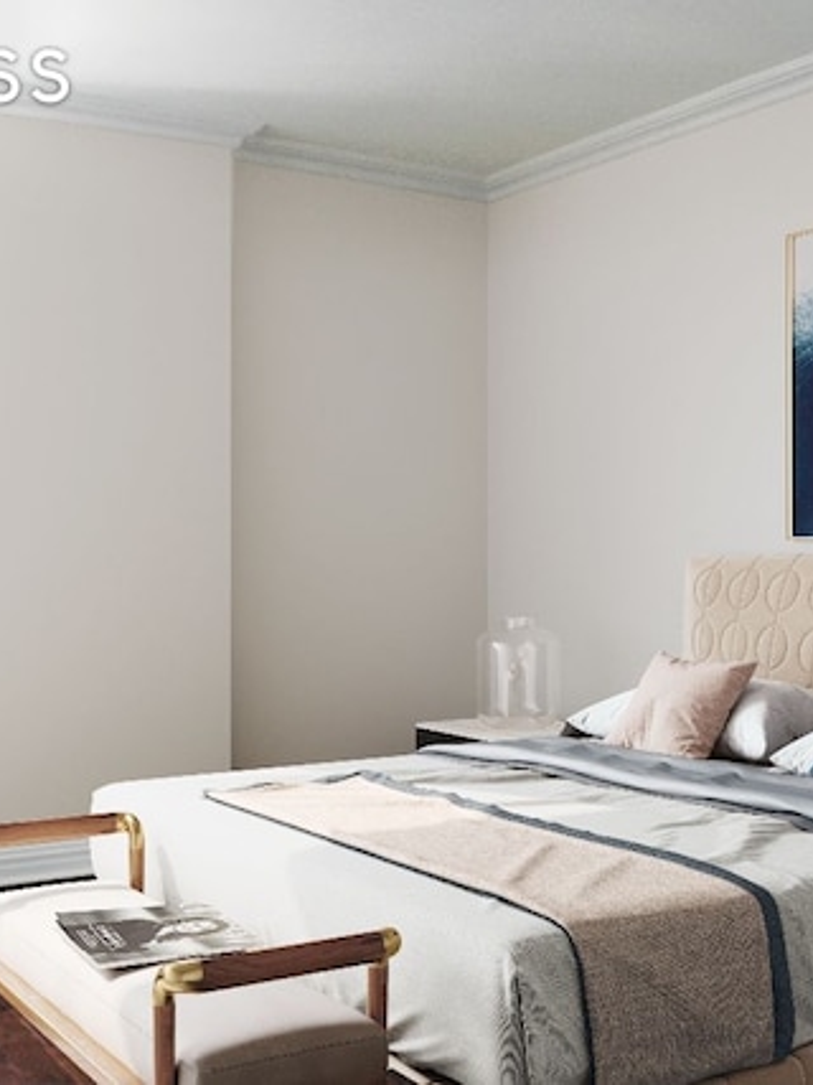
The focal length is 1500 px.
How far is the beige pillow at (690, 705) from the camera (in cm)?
399.0
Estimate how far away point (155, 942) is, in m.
2.73
